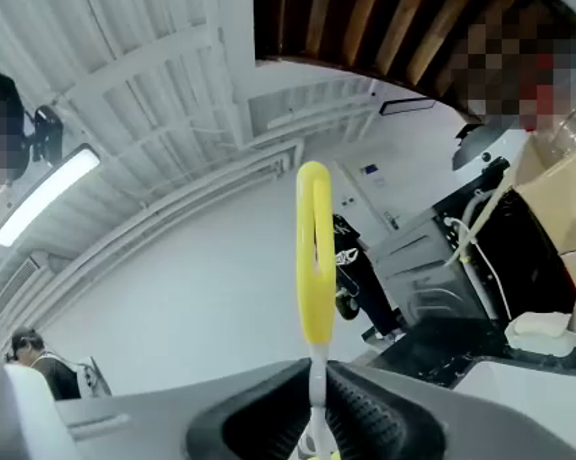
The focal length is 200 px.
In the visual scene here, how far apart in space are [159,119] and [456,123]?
4.644m

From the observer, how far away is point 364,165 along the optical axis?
8.595ft

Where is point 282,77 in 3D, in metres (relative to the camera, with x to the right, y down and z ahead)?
(-0.076, -1.247, 1.523)

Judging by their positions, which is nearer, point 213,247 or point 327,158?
point 213,247

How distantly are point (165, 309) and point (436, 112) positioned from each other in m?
5.244

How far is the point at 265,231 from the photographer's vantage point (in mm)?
2293

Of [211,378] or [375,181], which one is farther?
[375,181]

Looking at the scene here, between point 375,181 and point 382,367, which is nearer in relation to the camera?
point 382,367

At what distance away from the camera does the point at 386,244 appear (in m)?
0.779

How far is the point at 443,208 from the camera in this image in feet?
1.611

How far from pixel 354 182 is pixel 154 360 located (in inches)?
122.73

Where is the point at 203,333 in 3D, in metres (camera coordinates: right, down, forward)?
(-0.907, 1.035, 1.892)

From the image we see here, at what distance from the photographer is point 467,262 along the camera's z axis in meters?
0.435

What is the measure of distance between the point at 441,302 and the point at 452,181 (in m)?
2.961

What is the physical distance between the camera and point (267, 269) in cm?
214.2

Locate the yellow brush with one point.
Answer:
[314, 248]

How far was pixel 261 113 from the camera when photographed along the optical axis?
1.994 metres

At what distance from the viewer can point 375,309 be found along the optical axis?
91.4 cm
